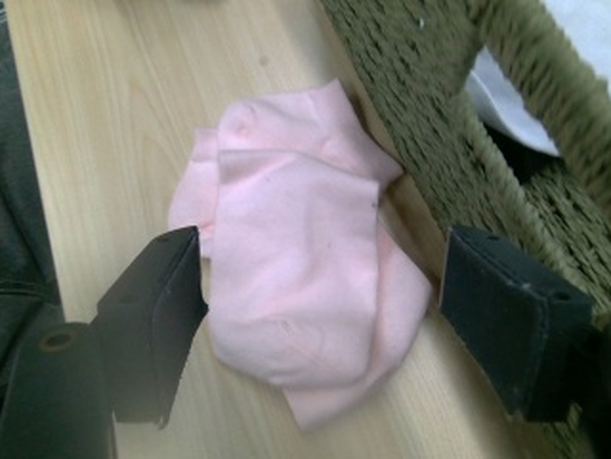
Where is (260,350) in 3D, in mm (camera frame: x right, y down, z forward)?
(-19, 52, 178)

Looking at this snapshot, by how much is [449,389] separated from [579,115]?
135mm

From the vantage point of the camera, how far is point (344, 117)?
22.1 cm

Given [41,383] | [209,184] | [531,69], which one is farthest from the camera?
[209,184]

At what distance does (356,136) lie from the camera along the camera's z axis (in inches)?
8.62

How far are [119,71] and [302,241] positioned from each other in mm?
166

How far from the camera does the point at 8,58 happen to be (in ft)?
3.793

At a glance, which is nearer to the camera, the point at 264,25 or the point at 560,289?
the point at 560,289

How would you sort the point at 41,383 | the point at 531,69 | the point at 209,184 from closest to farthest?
1. the point at 41,383
2. the point at 531,69
3. the point at 209,184

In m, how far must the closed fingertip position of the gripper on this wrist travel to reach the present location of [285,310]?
0.079

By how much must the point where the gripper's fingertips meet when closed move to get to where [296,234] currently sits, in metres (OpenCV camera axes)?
(-0.008, -0.004, 0.081)

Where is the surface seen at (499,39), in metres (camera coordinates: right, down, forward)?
(0.050, -0.049, 0.109)

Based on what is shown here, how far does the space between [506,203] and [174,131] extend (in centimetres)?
17.9

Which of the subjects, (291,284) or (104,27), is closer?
(291,284)

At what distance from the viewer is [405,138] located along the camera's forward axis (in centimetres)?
20.2

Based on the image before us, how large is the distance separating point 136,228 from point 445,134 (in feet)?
0.531

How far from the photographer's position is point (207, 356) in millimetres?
201

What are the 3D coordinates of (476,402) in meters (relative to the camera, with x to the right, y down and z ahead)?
(0.075, 0.076, 0.186)

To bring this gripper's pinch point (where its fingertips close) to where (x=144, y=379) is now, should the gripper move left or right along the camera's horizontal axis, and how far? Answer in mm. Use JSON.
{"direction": "left", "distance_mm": 30}

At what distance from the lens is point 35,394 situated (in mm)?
54

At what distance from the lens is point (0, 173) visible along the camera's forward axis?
32.3cm

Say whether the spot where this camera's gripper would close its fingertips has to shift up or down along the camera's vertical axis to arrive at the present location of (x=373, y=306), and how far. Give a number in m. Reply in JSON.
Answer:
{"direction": "down", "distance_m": 0.027}

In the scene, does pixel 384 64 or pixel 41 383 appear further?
pixel 384 64

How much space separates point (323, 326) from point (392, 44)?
0.404ft

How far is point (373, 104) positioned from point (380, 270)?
9.4 cm

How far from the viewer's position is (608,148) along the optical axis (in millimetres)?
90

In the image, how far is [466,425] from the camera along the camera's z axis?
0.603 ft
